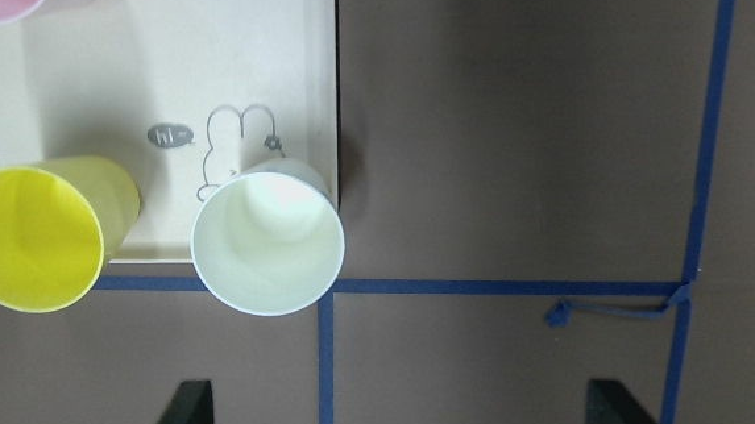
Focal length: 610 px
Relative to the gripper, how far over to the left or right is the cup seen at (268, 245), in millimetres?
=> left by 71 millimetres
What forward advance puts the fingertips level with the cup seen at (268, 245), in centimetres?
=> 22.8 centimetres
